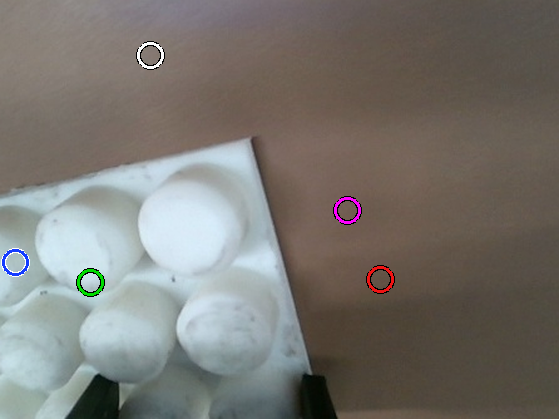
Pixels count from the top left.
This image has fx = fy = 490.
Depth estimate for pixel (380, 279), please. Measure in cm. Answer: 15.2
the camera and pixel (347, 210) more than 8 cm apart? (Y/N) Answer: Y
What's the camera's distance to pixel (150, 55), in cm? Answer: 13.3
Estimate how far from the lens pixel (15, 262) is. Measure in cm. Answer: 13.2
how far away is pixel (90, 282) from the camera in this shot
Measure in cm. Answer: 12.9
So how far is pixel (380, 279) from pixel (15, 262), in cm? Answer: 10.8
